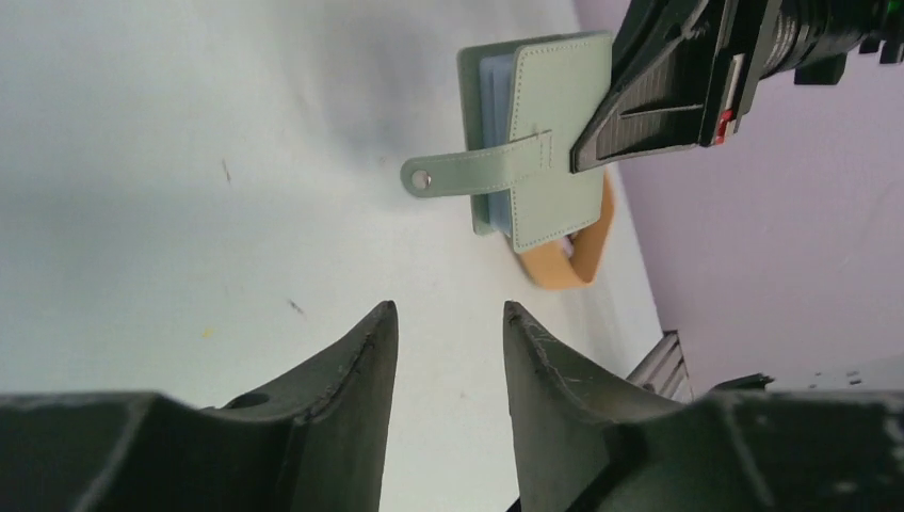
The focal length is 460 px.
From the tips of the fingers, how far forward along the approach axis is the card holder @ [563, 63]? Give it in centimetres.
12.7
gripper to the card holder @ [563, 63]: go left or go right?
right
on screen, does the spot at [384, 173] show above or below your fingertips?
above
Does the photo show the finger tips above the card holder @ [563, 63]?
no
